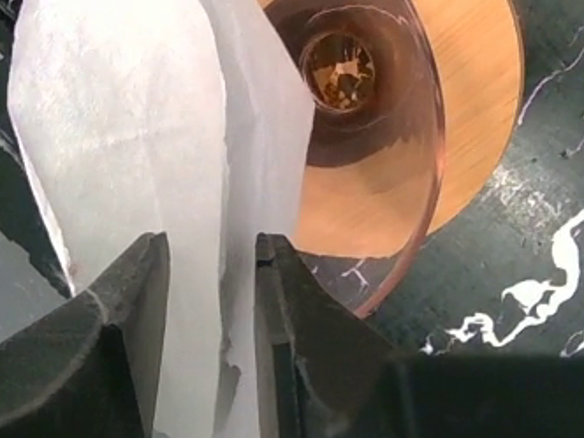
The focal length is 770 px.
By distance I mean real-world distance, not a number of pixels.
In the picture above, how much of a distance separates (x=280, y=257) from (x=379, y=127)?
0.403 feet

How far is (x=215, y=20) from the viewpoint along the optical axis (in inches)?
5.21

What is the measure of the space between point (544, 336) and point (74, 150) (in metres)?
0.299

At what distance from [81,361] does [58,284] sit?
431 millimetres

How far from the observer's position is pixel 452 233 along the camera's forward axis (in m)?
0.387

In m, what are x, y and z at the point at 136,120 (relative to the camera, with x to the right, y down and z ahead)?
(-0.028, -0.018, 0.137)

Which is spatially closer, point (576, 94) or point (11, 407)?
point (11, 407)

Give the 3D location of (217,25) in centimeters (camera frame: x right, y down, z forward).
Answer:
(-1.3, -3.4, 13.3)

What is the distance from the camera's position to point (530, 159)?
1.194 feet

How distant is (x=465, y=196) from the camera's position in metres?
0.236

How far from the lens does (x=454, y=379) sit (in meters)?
0.037

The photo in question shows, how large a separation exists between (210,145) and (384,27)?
4.55 inches

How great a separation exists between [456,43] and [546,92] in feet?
0.478

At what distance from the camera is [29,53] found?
14.0 cm

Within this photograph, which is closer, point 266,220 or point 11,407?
point 11,407

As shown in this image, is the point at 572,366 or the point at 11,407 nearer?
the point at 572,366

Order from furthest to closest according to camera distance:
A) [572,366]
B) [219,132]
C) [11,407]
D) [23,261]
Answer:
[23,261] → [219,132] → [11,407] → [572,366]

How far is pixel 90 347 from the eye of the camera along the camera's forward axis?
0.088m

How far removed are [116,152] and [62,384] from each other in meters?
0.071

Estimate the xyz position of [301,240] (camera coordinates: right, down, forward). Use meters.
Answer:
(0.003, 0.007, 0.257)

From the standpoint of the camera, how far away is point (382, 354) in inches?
3.47

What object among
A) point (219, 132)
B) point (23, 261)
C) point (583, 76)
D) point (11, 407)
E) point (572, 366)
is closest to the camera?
point (572, 366)

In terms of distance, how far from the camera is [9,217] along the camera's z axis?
0.496 meters
